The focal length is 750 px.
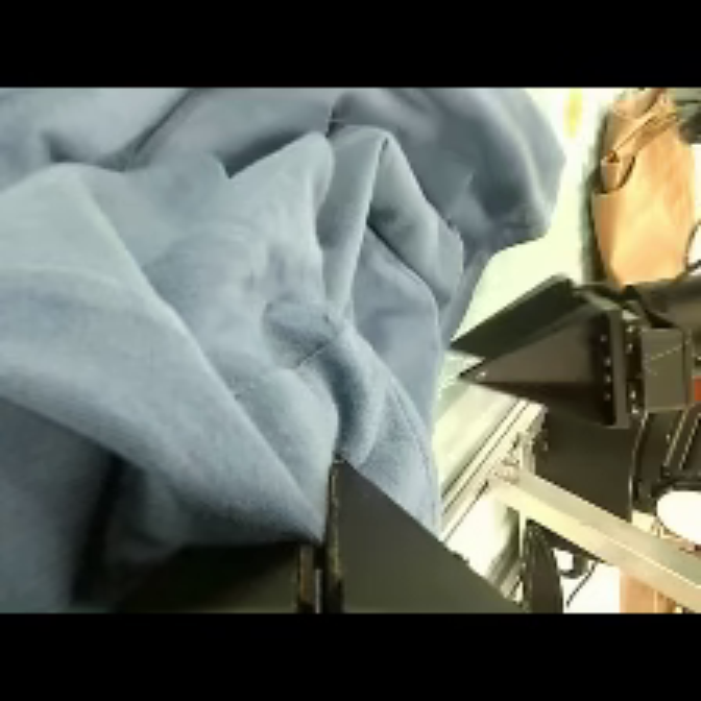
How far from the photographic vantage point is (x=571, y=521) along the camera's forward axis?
1.612 feet

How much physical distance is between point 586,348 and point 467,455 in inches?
6.45

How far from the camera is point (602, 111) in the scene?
0.644 m

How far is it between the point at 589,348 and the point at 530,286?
9.33 inches

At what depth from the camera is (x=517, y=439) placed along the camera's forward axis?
0.549m

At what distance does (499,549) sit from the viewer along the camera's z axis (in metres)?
0.560

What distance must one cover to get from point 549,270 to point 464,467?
201mm

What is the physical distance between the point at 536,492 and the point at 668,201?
14.66 inches

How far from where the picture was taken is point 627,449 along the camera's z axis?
1.720ft

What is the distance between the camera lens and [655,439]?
51.5 cm

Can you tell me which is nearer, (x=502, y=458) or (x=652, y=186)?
(x=502, y=458)

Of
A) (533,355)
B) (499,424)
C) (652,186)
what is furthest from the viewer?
(652,186)

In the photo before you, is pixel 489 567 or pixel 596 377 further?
pixel 489 567

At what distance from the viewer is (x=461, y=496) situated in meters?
0.485

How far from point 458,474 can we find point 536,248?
0.198 m

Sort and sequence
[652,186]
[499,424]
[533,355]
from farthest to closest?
1. [652,186]
2. [499,424]
3. [533,355]

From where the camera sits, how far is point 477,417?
488mm

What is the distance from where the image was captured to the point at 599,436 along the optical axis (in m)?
0.544

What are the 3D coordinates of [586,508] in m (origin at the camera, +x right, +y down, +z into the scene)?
(0.172, 0.096, 0.496)

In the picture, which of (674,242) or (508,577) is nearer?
(508,577)

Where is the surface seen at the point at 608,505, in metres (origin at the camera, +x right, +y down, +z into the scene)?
(0.198, 0.100, 0.528)

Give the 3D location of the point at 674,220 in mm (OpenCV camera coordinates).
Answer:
(344, -141, 744)

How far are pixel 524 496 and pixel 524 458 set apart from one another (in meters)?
0.051
